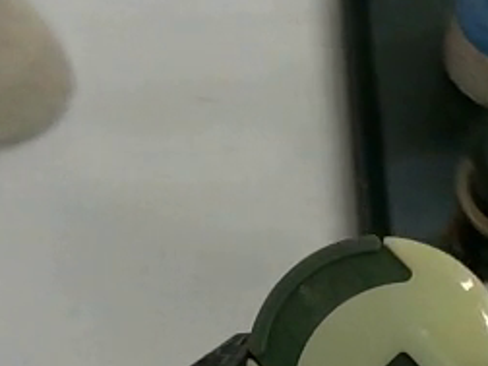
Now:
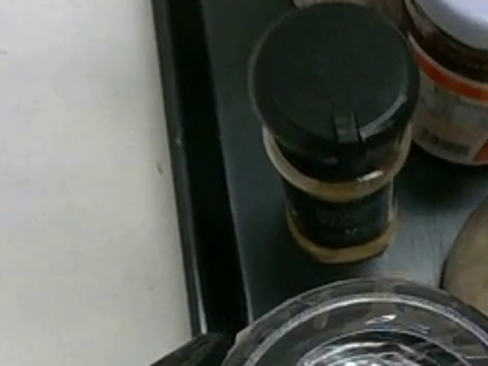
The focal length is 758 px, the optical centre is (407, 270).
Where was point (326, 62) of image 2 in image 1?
out of view
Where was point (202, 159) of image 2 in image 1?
[375, 200]
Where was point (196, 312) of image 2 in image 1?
hidden
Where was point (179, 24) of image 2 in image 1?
[362, 90]
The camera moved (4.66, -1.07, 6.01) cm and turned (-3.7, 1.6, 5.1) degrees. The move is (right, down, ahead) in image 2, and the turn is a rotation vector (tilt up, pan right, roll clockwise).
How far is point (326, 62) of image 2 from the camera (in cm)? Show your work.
Same point in image 1: out of view, so can't triangulate
Depth by eye ≈ 18.0 cm
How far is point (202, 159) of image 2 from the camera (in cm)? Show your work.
Same point in image 1: (375, 200)
Lens distortion: small
Corrected for the turn = (375, 200) rotated by (3.7, -1.6, -5.1) degrees = (345, 154)
Shift in x = 345 - 202 = 143 px
Pixels from centre = 345 - 407 = -62 px
Depth = (focal length * move right - pixels from centre * move ahead) / shift = (758 * 4.66 - (-62) * 6.01) / 143 = (3532.28 - (-372.62)) / 143 = 3904.9 / 143 = 27.3 cm
